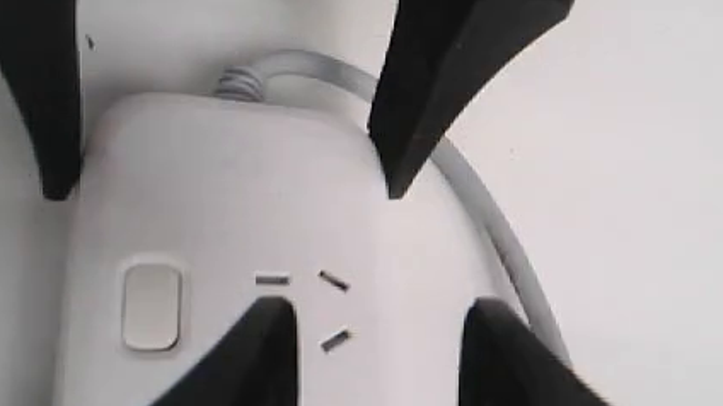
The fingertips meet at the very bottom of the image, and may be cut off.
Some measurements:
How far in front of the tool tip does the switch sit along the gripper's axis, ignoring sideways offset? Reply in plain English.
The switch lies ahead of the gripper tips, along the gripper axis, by 5.1cm.

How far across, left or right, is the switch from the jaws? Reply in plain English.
The horizontal offset in the image from the tool tip to the switch is 4.6cm to the left.

